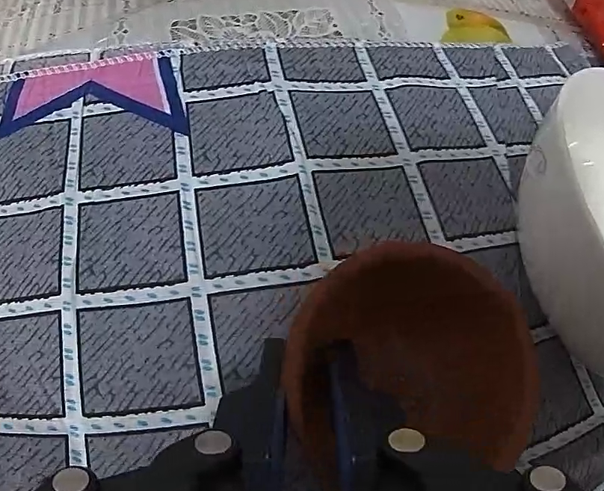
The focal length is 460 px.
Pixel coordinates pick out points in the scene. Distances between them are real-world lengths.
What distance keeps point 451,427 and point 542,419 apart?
0.04 m

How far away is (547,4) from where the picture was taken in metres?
0.27

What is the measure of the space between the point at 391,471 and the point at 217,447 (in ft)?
0.10

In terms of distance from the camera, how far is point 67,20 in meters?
0.20

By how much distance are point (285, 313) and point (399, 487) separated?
75mm

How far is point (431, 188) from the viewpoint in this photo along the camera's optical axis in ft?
0.55

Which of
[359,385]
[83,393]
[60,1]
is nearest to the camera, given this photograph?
[359,385]

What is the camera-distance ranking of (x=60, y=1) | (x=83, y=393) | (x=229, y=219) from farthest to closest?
(x=60, y=1), (x=229, y=219), (x=83, y=393)

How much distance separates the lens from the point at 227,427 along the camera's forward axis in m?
0.09

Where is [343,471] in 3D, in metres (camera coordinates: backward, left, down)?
(-0.076, -0.007, 0.041)

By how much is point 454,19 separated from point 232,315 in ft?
0.63

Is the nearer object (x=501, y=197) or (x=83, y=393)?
(x=83, y=393)

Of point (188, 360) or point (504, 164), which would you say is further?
point (504, 164)

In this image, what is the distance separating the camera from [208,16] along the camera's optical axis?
7.64 inches

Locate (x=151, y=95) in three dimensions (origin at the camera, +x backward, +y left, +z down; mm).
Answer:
(-170, 60, -60)

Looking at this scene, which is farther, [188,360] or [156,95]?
[156,95]

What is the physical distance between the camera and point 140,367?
0.419 ft

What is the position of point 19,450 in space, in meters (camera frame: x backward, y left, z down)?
(-0.106, 0.082, 0.060)

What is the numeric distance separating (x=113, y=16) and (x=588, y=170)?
9.05 inches

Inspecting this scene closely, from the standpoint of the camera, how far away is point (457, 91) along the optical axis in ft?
0.64

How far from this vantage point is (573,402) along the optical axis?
136 mm

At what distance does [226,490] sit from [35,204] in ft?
0.41

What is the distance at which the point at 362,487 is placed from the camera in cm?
7.2
